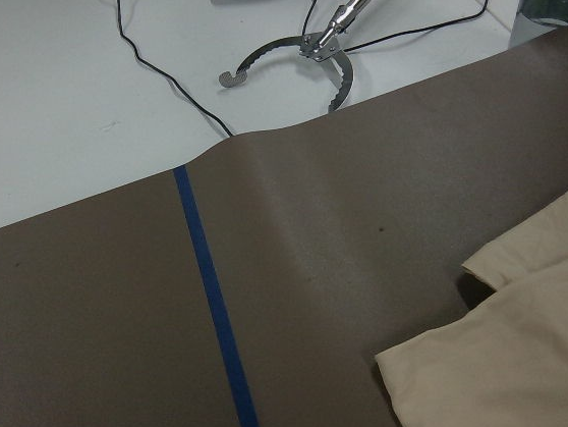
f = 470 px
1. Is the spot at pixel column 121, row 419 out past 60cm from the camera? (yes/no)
No
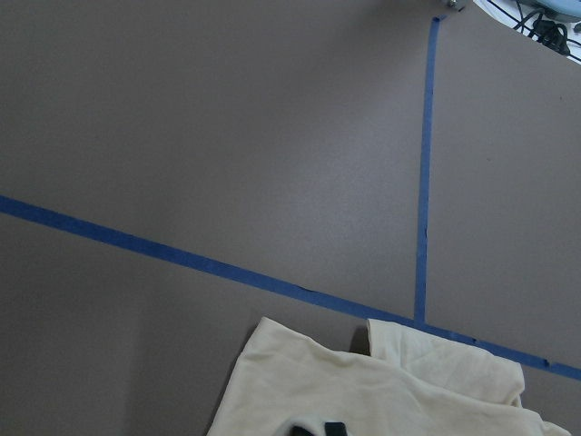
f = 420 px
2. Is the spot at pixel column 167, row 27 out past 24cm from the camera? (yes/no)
Yes
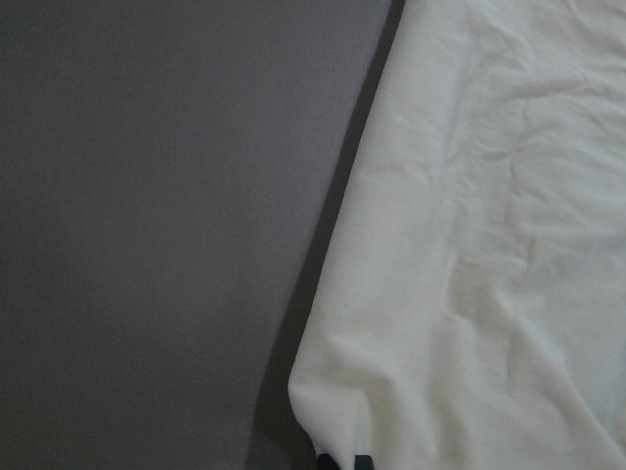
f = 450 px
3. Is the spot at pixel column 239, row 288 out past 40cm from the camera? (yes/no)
No
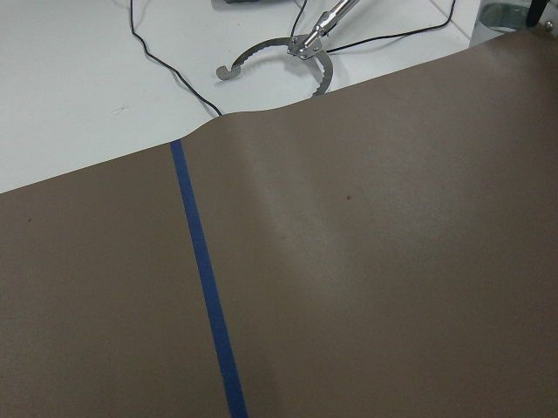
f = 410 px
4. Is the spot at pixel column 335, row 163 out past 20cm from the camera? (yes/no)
Yes
